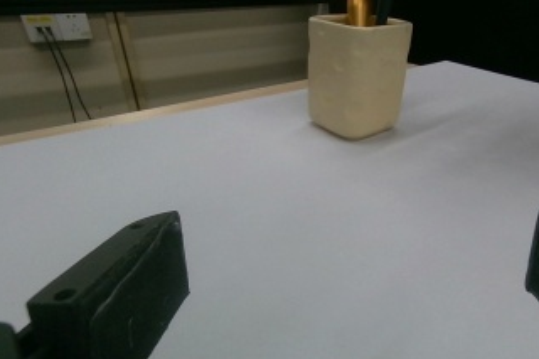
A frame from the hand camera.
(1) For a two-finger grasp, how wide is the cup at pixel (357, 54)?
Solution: 10 cm wide.
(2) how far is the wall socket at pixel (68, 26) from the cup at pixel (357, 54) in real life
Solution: Close to 125 cm.
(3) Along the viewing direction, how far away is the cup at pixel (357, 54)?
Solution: About 33 cm.
